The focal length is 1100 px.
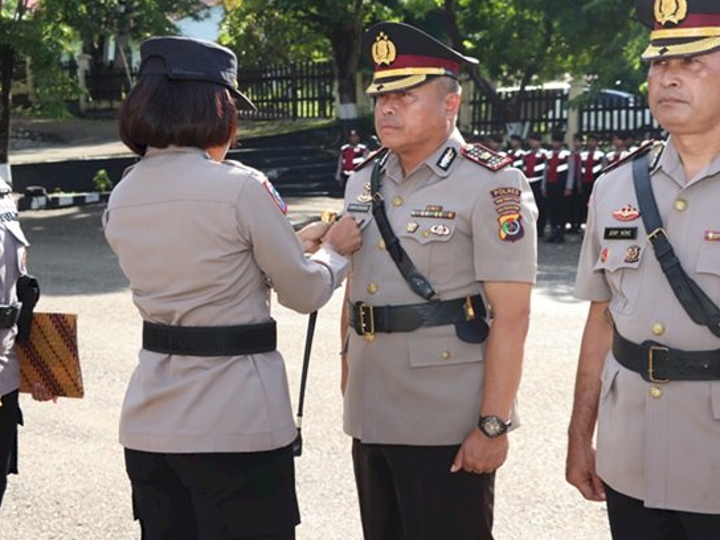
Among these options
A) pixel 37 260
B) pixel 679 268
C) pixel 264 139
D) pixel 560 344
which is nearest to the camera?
pixel 679 268

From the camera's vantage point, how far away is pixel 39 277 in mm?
11454

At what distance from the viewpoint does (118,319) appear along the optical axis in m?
9.00

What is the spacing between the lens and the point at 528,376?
6894 mm

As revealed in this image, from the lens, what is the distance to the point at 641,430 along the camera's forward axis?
2.67 metres

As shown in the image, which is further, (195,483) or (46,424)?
(46,424)

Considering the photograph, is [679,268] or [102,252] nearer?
[679,268]

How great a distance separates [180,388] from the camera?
9.31 ft

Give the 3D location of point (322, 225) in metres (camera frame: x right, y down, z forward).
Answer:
(-0.11, -0.13, 3.25)

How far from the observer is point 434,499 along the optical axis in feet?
10.3

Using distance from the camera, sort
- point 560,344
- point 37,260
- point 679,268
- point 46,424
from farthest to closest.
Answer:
point 37,260
point 560,344
point 46,424
point 679,268

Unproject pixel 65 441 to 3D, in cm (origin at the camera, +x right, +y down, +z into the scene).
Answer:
(-154, 90, 577)

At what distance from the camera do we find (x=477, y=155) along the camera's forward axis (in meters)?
3.22

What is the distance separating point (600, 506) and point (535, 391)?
188cm

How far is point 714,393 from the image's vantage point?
2.54m

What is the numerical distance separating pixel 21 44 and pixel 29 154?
9296mm

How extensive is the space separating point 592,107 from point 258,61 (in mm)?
10885

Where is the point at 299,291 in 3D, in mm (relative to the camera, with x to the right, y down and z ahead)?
(-156, 56, 2842)

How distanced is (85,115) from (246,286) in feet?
97.8

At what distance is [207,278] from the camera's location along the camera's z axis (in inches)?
109

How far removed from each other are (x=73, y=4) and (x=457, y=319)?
13.4 meters

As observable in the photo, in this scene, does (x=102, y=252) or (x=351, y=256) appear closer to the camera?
(x=351, y=256)

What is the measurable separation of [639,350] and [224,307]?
1.04m
